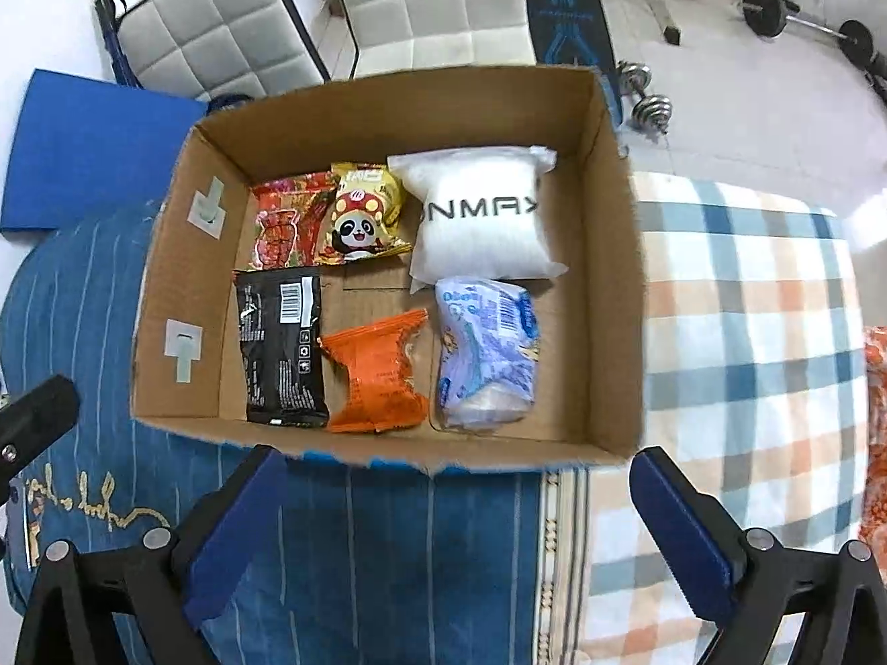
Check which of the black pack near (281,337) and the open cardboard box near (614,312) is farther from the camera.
the black pack

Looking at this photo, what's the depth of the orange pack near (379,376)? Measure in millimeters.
roughly 268 millimeters

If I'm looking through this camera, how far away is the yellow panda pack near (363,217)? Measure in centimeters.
roughly 30.5 centimeters

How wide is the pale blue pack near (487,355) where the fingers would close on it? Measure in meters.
roughly 0.070 meters

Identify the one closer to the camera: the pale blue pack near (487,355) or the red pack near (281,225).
the pale blue pack

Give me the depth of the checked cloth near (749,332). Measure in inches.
roughly 11.2 inches

